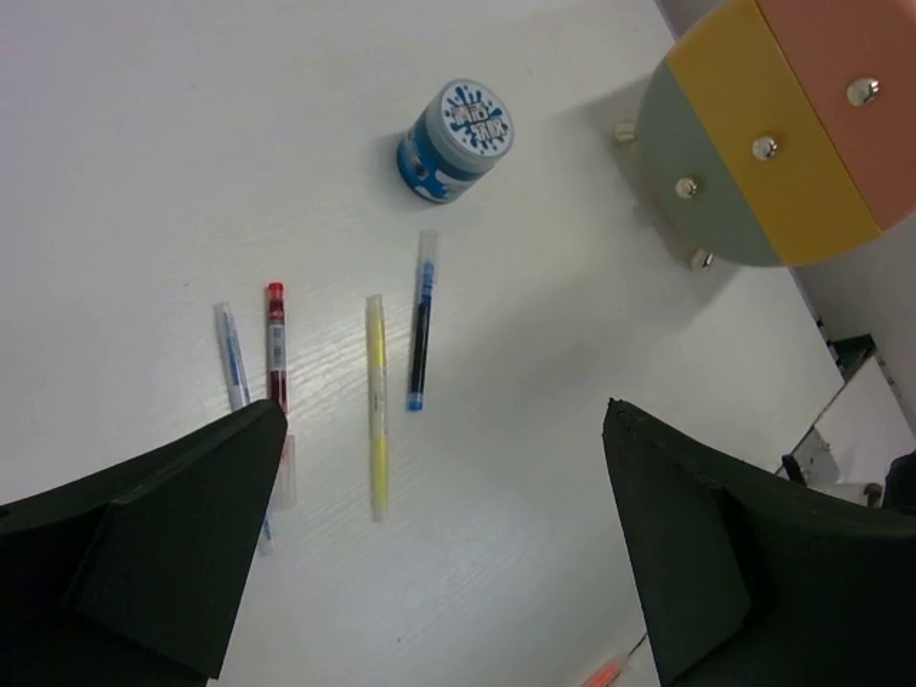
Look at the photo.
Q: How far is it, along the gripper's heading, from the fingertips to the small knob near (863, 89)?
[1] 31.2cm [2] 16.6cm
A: [1] 31.2cm
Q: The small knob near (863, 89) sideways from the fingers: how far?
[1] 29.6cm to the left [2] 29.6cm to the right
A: [2] 29.6cm to the right
